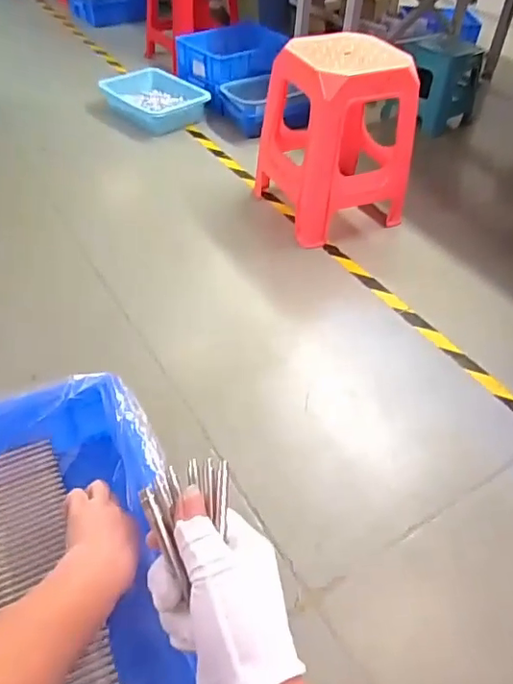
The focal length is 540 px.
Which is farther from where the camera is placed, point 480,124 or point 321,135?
point 480,124

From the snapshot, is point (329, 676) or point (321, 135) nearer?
point (329, 676)

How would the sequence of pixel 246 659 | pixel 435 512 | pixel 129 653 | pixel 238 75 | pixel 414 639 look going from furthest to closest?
pixel 238 75 → pixel 435 512 → pixel 414 639 → pixel 129 653 → pixel 246 659

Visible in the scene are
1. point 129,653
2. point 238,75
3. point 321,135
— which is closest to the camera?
point 129,653

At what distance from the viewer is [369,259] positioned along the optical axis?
1631 mm

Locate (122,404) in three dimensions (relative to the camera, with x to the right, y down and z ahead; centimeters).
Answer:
(-15.2, 7.2, 61.3)

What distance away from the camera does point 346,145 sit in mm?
1689

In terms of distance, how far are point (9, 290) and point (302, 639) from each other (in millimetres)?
1713

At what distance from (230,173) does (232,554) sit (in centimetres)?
165.6

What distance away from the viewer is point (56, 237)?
2157 mm

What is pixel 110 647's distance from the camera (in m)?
0.512

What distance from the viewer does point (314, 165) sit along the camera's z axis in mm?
1383

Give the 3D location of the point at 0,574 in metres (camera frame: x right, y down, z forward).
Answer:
(-0.263, 0.239, 0.554)

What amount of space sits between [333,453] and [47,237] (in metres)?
1.593

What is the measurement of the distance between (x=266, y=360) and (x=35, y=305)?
1.210 m

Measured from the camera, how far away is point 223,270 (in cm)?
146.5

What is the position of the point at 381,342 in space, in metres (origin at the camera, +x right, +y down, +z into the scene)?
(0.289, 0.001, 1.242)

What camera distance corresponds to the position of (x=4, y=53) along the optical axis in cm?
214.1

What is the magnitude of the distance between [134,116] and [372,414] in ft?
4.484

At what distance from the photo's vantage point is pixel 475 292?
1.440 m

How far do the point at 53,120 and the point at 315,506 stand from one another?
6.258ft

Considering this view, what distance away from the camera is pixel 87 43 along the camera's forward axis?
7.652 feet

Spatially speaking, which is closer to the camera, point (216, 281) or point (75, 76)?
point (216, 281)
